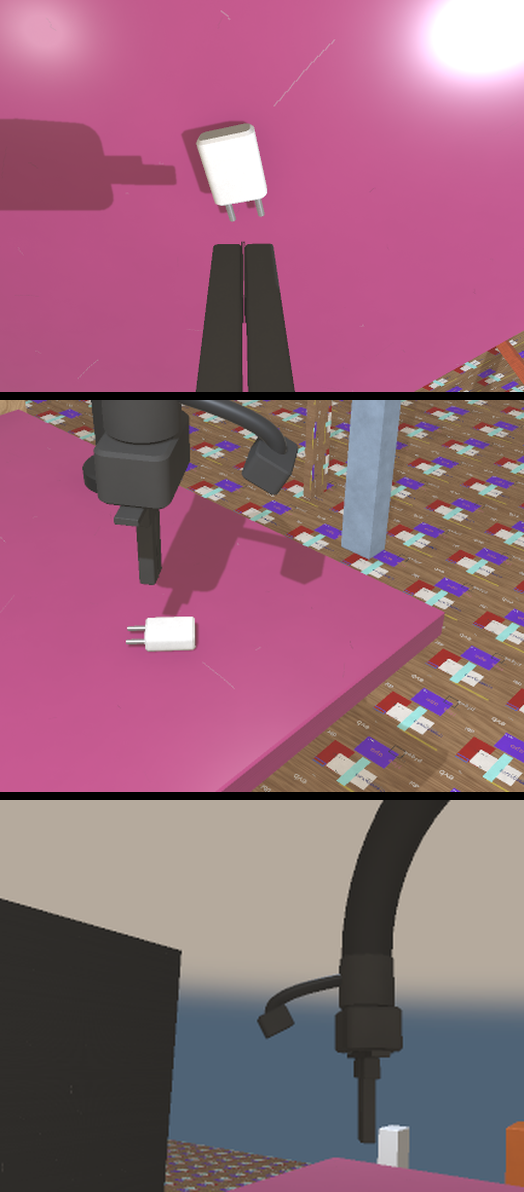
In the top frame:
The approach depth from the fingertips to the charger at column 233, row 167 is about 5.5 centimeters.
